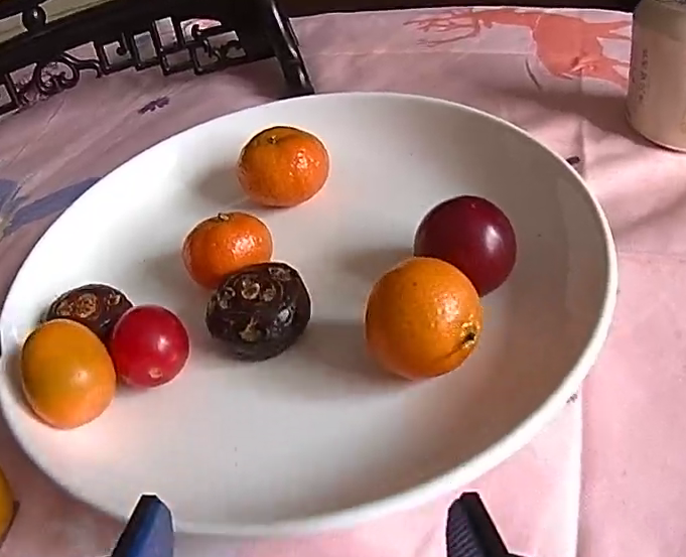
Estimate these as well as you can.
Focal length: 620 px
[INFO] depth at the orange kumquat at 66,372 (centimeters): 20.2
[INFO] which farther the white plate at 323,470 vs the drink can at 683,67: drink can
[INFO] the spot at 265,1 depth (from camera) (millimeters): 419
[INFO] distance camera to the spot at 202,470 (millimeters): 202
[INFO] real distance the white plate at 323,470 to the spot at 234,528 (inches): 1.9
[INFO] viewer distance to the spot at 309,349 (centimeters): 23.9
